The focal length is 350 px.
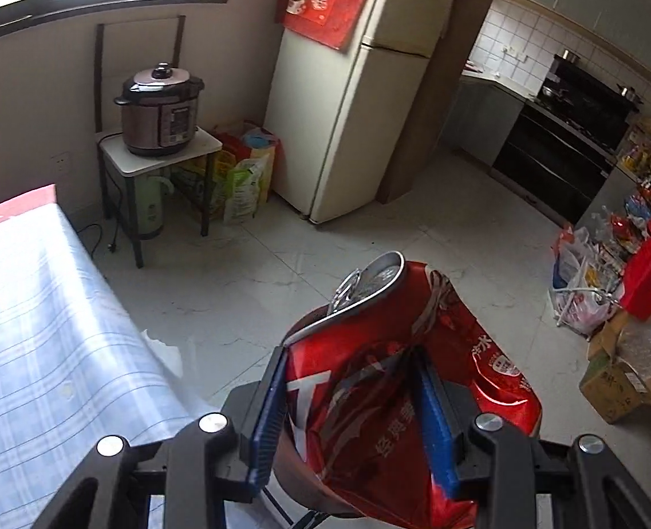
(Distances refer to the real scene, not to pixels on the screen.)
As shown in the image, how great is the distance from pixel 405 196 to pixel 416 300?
2079 millimetres

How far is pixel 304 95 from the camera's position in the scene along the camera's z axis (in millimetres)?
1354

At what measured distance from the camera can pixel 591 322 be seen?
4.834ft

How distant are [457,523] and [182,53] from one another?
1.55 metres

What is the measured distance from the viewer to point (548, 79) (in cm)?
238.2

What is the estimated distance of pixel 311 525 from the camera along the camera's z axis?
62.8 centimetres

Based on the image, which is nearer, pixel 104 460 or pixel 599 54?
pixel 104 460

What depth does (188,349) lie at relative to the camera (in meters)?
1.06

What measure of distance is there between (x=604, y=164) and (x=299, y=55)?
95.36 inches

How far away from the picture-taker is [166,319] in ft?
3.66

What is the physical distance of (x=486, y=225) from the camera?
2131 millimetres

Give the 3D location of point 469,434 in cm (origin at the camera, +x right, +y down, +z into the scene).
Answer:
(3.3, 4.0, 7.1)

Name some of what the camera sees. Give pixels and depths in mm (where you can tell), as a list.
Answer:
- pale checked cloth (35, 327)
- crushed red soda can (470, 356): 119 mm

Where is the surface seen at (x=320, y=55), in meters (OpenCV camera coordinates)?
(-0.031, -0.819, 1.210)

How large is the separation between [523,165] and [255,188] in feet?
7.49

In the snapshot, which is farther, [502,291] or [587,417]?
[502,291]

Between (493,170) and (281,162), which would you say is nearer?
(281,162)

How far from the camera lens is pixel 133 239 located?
1145 mm
